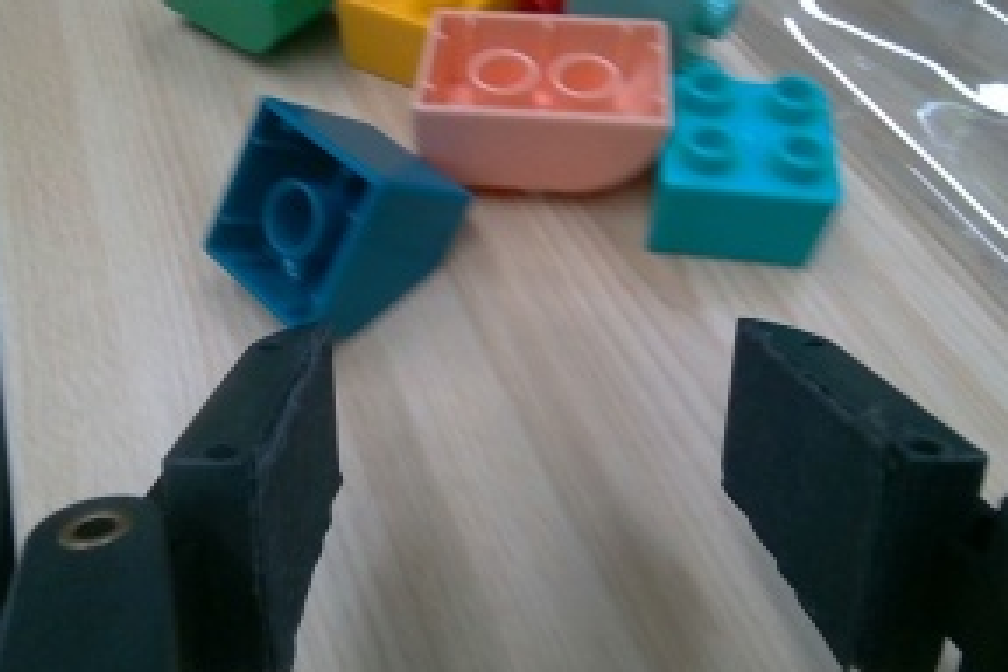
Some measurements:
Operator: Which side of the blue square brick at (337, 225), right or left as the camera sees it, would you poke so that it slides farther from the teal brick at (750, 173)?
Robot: right
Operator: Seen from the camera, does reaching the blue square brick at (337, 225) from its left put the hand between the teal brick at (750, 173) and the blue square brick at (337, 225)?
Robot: no
